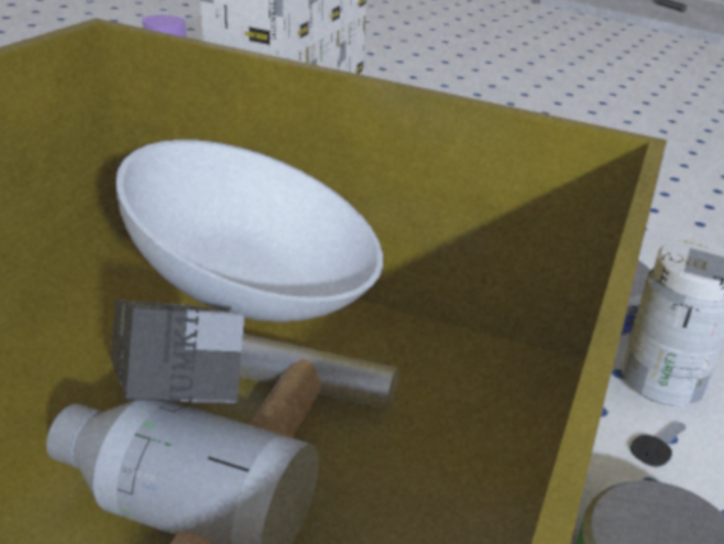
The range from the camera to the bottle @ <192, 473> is 38.0 cm.
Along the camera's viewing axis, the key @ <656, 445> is 48.0 cm out.
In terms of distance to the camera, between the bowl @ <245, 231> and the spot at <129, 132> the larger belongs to the spot at <129, 132>.
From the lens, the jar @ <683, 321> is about 47.9 cm away.
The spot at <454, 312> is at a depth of 57.9 cm.
